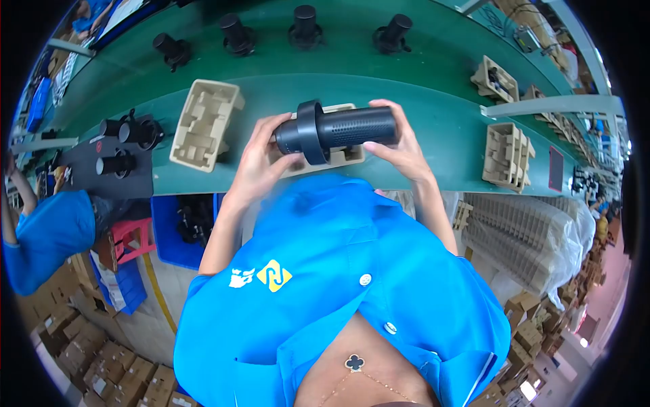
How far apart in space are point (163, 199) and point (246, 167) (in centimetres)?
115.9

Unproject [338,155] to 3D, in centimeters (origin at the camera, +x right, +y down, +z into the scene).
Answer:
(4.2, -11.8, 46.9)

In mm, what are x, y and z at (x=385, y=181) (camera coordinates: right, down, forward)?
(192, -77, 596)

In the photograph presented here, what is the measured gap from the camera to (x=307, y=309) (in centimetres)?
14.8

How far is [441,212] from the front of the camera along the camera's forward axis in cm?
31.8

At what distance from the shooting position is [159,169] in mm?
552

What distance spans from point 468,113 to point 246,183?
0.78 metres

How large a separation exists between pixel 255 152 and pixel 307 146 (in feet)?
0.24

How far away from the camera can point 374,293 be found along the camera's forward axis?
0.15 meters

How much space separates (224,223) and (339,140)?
209 mm

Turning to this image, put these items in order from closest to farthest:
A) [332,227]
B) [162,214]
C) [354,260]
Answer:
[354,260], [332,227], [162,214]

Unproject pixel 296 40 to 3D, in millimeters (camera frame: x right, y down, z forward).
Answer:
(-72, -483, 457)

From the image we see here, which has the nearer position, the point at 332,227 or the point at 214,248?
the point at 332,227

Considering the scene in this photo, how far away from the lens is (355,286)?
160 millimetres

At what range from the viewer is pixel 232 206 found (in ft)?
0.94

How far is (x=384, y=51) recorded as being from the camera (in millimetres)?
490

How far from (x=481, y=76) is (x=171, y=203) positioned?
5.748ft

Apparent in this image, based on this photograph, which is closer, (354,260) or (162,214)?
(354,260)

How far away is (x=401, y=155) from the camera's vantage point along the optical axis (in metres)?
0.28

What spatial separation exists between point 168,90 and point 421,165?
0.77m

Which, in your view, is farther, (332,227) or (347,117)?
(347,117)

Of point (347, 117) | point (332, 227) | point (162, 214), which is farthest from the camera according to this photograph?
point (162, 214)

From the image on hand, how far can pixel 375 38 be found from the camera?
18.00 inches
